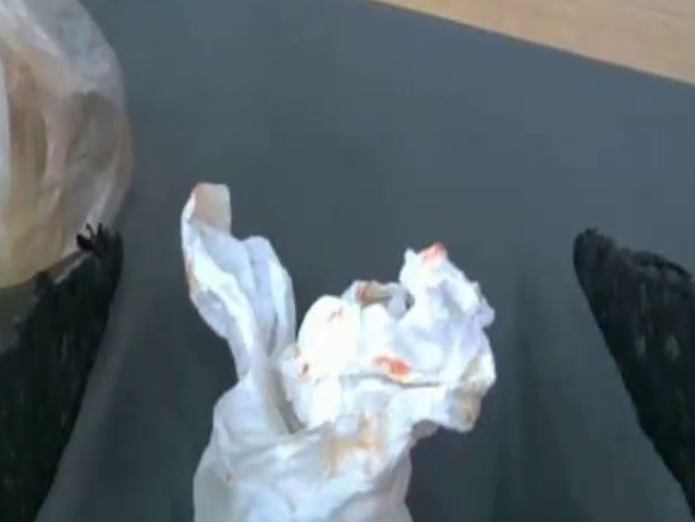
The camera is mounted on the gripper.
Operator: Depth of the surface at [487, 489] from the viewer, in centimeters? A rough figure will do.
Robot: 12 centimeters, roughly.
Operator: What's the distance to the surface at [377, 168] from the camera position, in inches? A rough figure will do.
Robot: I'd say 6 inches.
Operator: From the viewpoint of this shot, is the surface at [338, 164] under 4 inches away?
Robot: no
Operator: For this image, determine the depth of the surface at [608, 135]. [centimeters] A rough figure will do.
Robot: About 18 centimeters from the camera.
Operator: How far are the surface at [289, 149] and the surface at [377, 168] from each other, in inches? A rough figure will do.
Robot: That's roughly 1 inch.
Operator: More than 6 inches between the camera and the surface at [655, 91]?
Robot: yes
